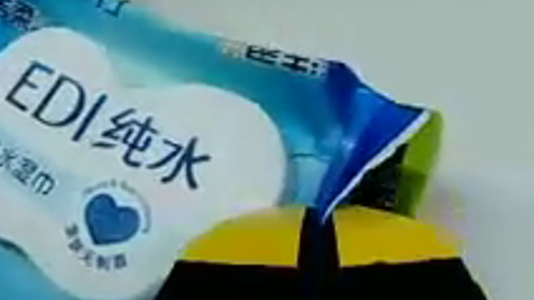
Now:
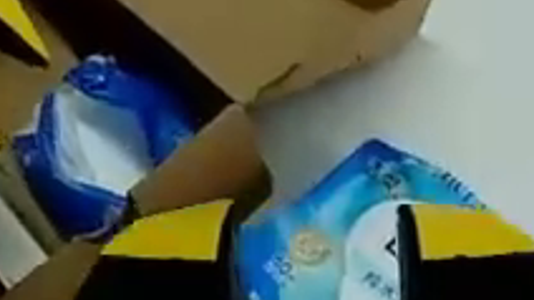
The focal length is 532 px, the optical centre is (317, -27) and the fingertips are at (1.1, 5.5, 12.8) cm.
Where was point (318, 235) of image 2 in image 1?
out of view
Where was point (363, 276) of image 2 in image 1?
out of view
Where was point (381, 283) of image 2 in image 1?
[0, 148]
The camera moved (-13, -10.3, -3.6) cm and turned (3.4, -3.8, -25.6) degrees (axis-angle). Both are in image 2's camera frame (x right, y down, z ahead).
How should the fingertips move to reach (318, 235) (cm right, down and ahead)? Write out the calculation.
In image 1: out of view, so can't triangulate
Estimated depth ≈ 21.6 cm
Right of the camera ≈ 0.0 cm
Down from the camera ≈ 11.7 cm
Offset = (right, down, depth) − fingertips = (0.0, 11.7, 21.6) − (1.1, 5.5, 12.8) = (-1.1, 6.2, 8.8) cm
Between the fingers? no
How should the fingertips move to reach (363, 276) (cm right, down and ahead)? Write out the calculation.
In image 1: out of view, so can't triangulate
Estimated depth ≈ 19.7 cm
Right of the camera ≈ 1.9 cm
Down from the camera ≈ 12.7 cm
Offset = (right, down, depth) − fingertips = (1.9, 12.7, 19.7) − (1.1, 5.5, 12.8) = (0.8, 7.2, 6.9) cm
Between the fingers? no
